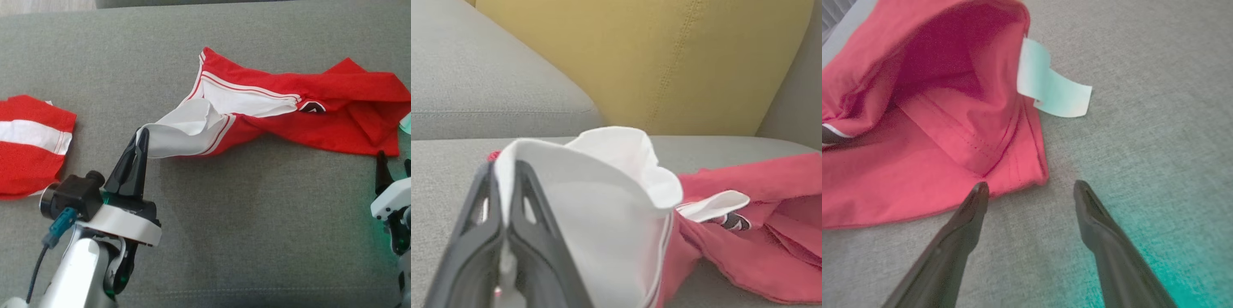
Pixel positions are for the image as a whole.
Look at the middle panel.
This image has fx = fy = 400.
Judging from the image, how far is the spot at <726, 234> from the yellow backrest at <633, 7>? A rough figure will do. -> Straight line: 53 cm.
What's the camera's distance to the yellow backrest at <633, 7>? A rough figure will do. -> About 74 cm from the camera.
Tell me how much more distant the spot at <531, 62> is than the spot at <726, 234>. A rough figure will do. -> About 49 cm.
